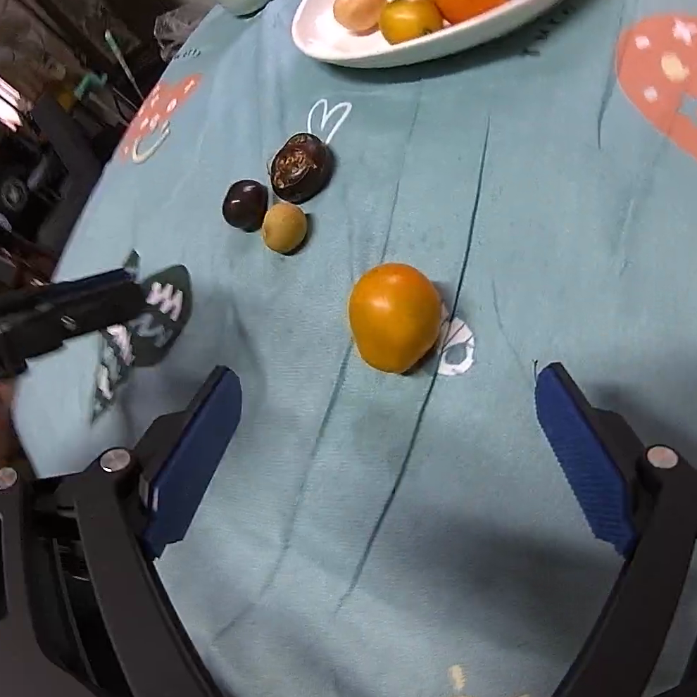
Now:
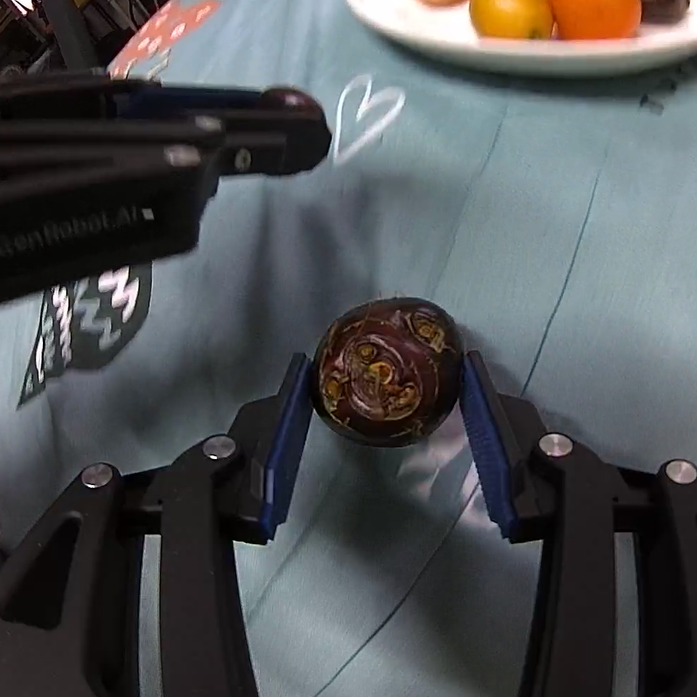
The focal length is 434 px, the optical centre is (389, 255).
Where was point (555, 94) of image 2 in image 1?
[455, 69]
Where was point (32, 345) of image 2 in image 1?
[94, 375]
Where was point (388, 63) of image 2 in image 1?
[336, 84]
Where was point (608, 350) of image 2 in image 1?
[518, 223]
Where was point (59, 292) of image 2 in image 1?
[115, 327]
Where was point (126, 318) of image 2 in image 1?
[175, 318]
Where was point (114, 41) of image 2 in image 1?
[107, 138]
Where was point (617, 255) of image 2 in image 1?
[513, 160]
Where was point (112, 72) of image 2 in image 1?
[121, 152]
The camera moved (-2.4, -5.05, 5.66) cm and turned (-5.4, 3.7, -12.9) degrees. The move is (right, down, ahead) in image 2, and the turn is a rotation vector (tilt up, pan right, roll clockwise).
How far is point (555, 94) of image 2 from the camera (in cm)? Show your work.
Match in image 1: (455, 69)
Lens distortion: too large to triangulate
Depth by eye ≈ 17.6 cm
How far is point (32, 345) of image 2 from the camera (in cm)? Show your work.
Match in image 1: (94, 375)
Lens distortion: too large to triangulate
Depth by eye ≈ 22.9 cm
